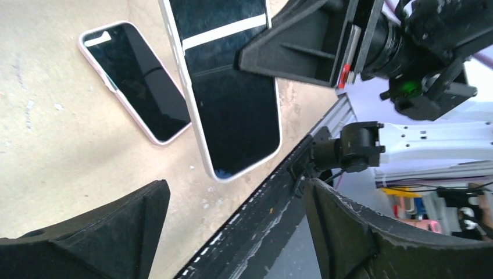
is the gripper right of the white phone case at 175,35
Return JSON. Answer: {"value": true}
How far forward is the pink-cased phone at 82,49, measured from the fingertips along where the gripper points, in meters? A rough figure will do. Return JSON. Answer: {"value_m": 0.18}
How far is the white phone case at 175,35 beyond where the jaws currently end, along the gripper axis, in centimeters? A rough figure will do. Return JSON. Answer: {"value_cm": 6}
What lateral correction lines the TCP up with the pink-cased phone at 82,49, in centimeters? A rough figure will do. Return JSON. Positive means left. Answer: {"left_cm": 18}
